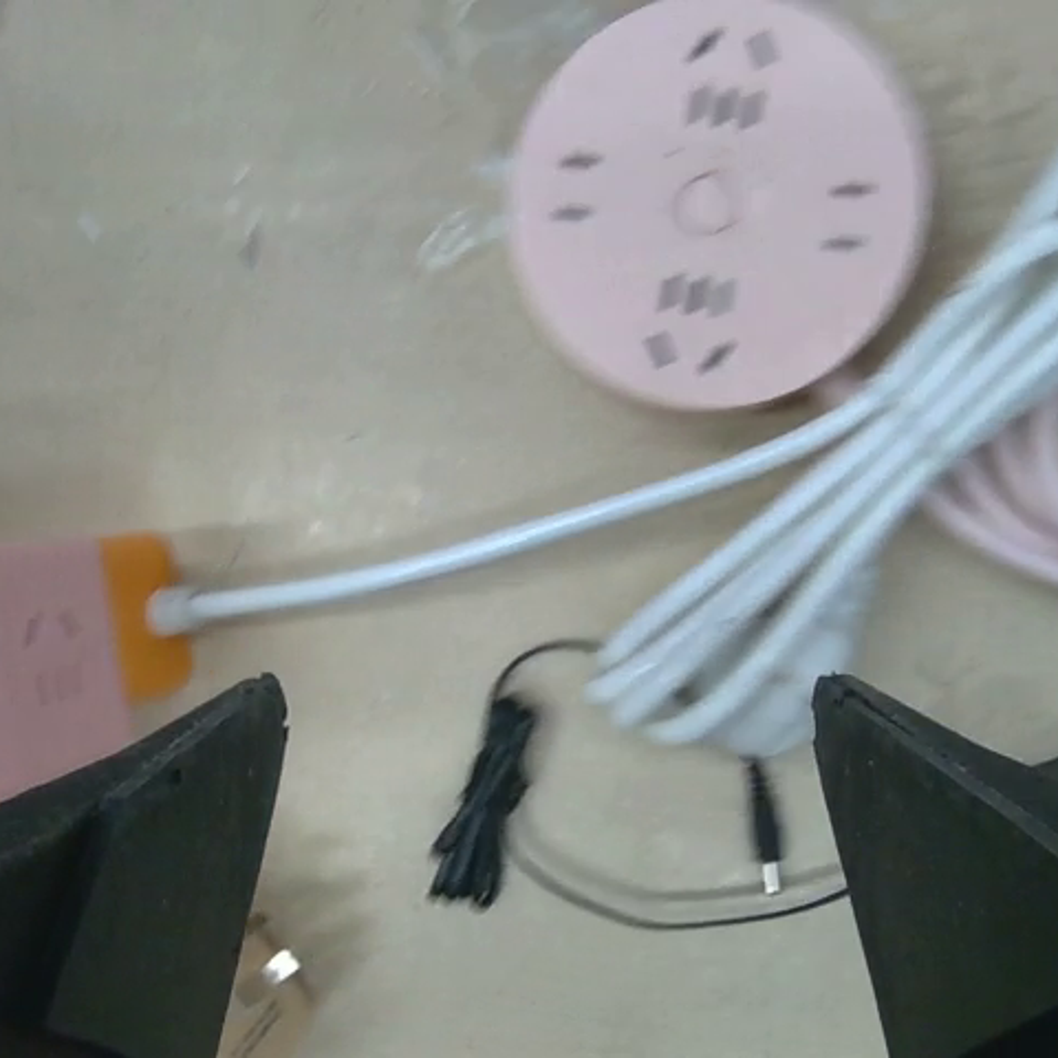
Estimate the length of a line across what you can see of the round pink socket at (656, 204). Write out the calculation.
Real span ≈ 10.0 cm
Edges: (510, 204), (926, 204)
Span in the image = 926 - 510 = 416 px
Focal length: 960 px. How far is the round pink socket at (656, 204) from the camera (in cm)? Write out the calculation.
Distance from the camera = focal length * real span / span in the image = 960 * 10.0 / 416 = 23.1 cm
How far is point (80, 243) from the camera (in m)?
0.289
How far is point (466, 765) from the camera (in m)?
0.279
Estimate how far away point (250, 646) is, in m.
0.287
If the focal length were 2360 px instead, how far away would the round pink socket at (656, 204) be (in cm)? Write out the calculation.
Distance from the camera = focal length * real span / span in the image = 2360 * 10.0 / 416 = 56.7 cm
